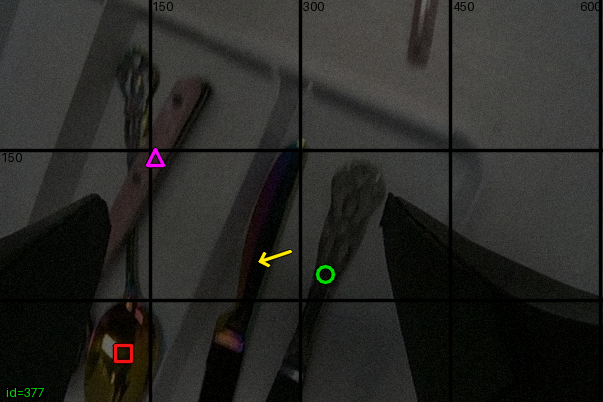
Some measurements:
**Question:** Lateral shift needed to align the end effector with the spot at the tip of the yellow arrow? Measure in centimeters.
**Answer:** 0.3 cm right.

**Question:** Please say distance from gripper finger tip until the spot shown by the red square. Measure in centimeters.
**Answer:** Roughly 16.0 cm.

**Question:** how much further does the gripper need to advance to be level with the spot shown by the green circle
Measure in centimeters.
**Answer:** Roughly 3.4 cm.

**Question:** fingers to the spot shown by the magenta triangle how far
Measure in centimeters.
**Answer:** Roughly 11.8 cm.

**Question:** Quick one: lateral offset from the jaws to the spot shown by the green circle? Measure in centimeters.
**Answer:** 3.6 cm right.

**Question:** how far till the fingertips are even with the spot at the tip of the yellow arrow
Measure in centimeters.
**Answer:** Roughly 4.3 cm.

